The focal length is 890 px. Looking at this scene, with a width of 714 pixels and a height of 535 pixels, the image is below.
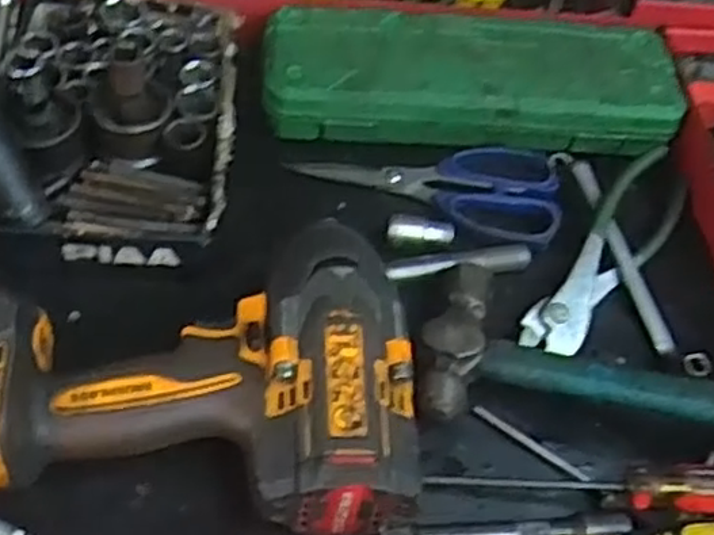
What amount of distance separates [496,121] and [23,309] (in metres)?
0.338

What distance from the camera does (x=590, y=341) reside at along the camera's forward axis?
20.76 inches

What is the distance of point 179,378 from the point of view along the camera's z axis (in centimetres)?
43.0

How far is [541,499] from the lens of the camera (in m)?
0.469

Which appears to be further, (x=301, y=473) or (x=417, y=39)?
(x=417, y=39)

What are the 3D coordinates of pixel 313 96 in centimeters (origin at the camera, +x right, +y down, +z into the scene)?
(-2.8, -11.0, 57.5)

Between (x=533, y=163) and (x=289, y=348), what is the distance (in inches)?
10.02

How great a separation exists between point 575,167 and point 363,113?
145mm

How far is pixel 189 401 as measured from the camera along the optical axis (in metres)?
0.416

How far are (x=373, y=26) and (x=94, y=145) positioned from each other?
20.7 cm

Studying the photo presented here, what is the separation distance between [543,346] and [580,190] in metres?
0.121

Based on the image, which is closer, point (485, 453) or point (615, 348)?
point (485, 453)

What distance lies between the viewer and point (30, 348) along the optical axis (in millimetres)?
425

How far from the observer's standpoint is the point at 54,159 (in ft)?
1.783

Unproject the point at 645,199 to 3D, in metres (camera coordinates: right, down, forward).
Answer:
(0.196, -0.046, 0.612)

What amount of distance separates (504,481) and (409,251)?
152 millimetres

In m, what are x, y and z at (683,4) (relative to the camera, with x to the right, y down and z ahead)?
(0.447, -0.360, 1.244)

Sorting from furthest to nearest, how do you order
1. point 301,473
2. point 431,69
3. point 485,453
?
point 431,69 → point 485,453 → point 301,473

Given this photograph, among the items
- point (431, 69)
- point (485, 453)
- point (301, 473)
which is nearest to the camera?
point (301, 473)

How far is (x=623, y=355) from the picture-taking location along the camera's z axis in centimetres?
52.8

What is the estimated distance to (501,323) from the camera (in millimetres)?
524

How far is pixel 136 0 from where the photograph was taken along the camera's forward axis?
616 millimetres
